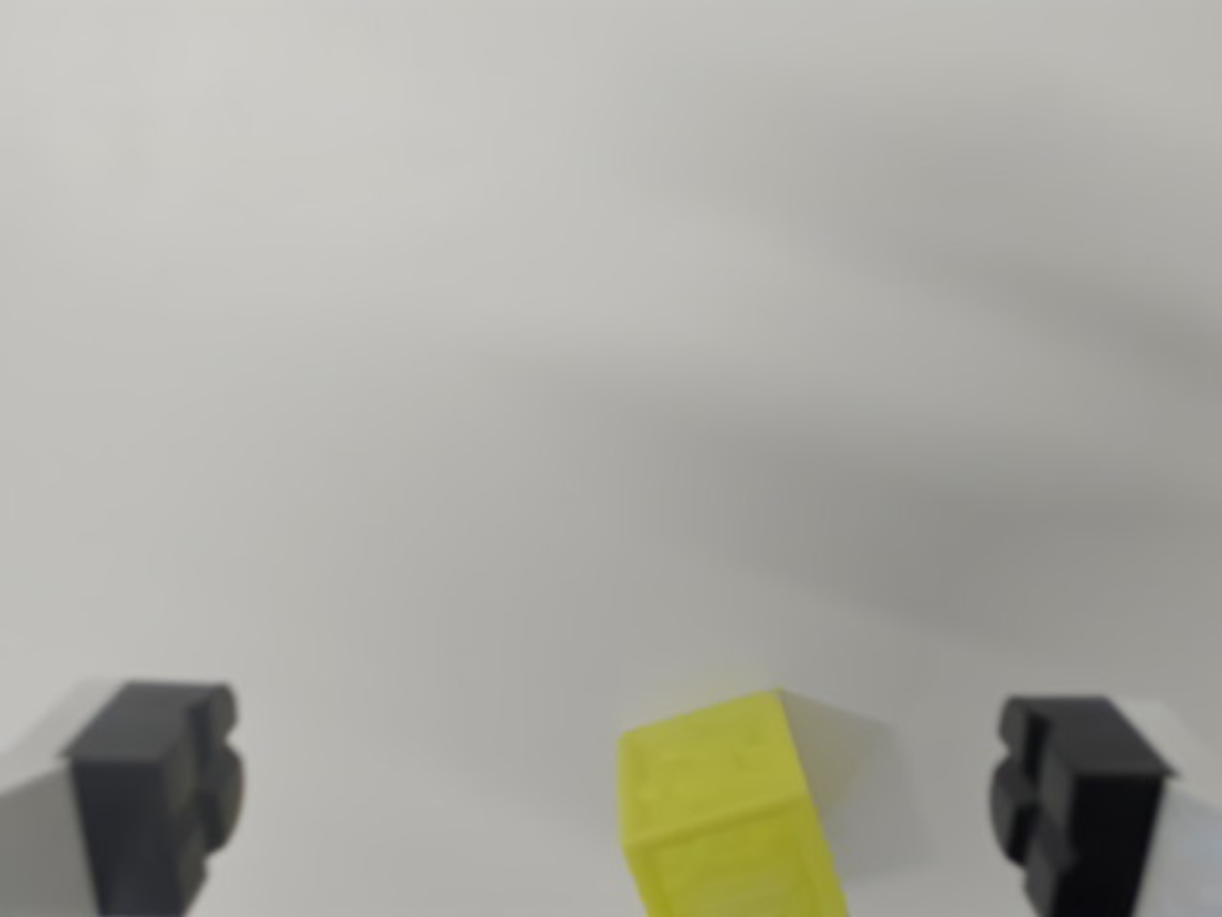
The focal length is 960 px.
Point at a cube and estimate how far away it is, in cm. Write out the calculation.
Pixel: (718, 820)
Edge pixels: (626, 857), (811, 801)
Size in pixels = sqrt((811 - 626)^2 + (857 - 801)^2) = 193 px
Actual size: about 5.2 cm
Depth = focal length * actual size / size in pixels = 960 * 5.2 / 193 = 25.9 cm
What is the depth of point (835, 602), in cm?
30.4
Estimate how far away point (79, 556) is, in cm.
29.7
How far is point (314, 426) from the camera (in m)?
0.287
